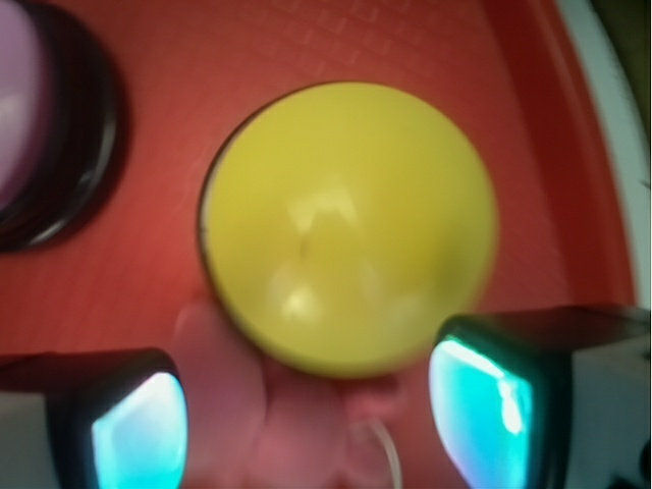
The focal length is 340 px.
Looking at the surface at (124, 219) and the surface at (23, 182), what sits nearer the lens is the surface at (23, 182).
From the lens, the surface at (225, 399) is about 0.080 m away.
distance from the surface at (308, 377) to the surface at (225, 399) is roughly 0.027 m
Of the surface at (323, 228) and the surface at (308, 377), the more remote from the camera is the surface at (308, 377).
distance from the surface at (176, 157) to the surface at (258, 47) is roughly 0.045 m
In this image, the depth of the surface at (258, 47) is roughly 0.106 m.
From the viewpoint of this photo, the surface at (176, 157) is 0.108 m away.
